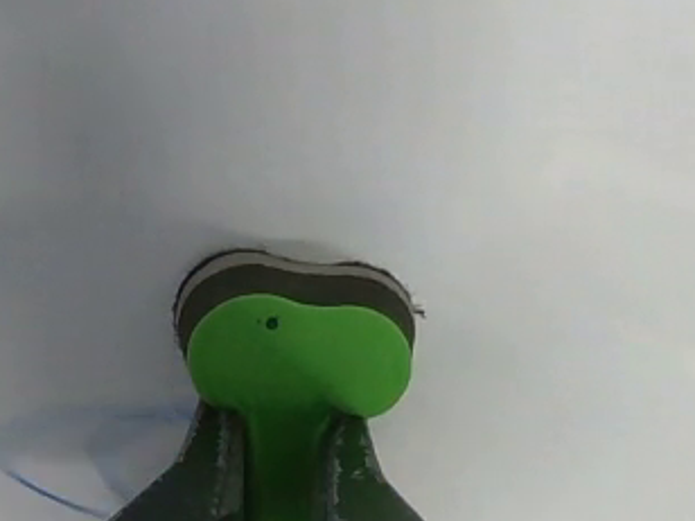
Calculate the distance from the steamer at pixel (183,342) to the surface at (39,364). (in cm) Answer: I'd need a view that shows the steamer, and this one doesn't.
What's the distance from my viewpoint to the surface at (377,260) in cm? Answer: 13.9 centimeters
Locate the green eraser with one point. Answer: (296,357)
